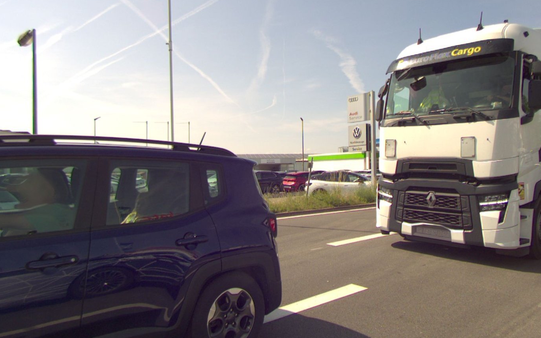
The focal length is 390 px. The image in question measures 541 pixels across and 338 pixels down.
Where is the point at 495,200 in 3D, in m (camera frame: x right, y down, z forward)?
(3.36, 0.45, 5.92)

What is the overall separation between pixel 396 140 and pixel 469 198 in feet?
5.04

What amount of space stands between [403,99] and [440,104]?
2.56 ft

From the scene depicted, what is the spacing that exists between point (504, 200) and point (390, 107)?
3.31 meters

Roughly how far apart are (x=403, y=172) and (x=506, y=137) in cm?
173

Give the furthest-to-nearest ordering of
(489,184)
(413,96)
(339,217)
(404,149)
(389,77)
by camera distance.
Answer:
(339,217)
(413,96)
(389,77)
(404,149)
(489,184)

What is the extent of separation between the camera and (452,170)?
6262 mm

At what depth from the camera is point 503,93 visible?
6610mm

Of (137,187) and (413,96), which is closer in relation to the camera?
(137,187)

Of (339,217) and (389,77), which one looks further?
(339,217)

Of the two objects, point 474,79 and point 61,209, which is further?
point 474,79

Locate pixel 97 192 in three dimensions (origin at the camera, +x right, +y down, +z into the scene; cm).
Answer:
(-108, 14, 243)

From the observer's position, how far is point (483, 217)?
19.3 ft

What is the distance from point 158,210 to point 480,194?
15.8 ft

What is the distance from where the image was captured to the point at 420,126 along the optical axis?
6738mm

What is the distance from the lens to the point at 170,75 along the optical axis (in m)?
10.9

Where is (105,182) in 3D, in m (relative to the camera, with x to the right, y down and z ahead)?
(-1.04, 0.08, 2.47)

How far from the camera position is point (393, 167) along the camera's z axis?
281 inches

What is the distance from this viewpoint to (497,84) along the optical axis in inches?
262

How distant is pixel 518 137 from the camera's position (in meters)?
5.79

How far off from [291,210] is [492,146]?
676 centimetres

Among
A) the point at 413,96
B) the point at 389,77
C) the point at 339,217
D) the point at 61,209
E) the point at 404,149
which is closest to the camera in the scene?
the point at 61,209

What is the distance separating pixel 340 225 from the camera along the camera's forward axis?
9766mm
